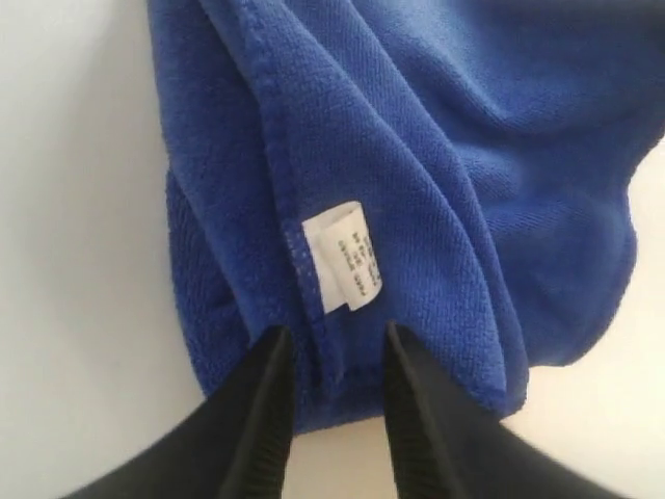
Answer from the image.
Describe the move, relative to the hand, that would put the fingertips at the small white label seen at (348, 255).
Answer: I'd say 0.1 inches to the right, 0.7 inches up and 0.8 inches forward.
